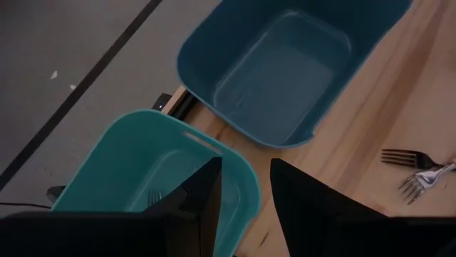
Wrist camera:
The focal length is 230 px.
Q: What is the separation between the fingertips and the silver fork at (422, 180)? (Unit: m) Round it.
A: About 0.33 m
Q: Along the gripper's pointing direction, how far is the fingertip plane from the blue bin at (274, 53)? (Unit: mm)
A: About 310 mm
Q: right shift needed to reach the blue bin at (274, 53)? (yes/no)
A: Yes
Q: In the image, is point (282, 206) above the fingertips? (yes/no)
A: No
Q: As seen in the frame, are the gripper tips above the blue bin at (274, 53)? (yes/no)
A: No
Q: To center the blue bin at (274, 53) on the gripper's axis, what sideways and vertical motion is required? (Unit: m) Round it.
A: Right: 0.06 m, up: 0.05 m
